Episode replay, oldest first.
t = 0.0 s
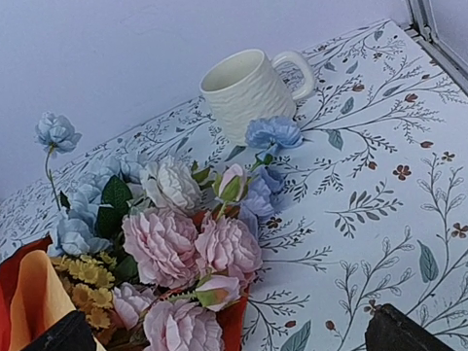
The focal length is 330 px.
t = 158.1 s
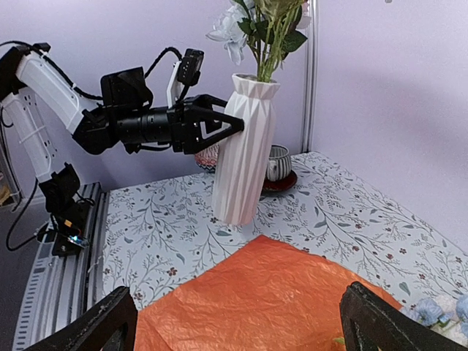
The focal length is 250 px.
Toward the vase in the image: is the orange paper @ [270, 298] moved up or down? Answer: up
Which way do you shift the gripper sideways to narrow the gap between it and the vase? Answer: right
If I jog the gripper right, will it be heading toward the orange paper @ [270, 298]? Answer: yep
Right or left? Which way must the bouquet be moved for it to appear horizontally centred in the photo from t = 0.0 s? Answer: right
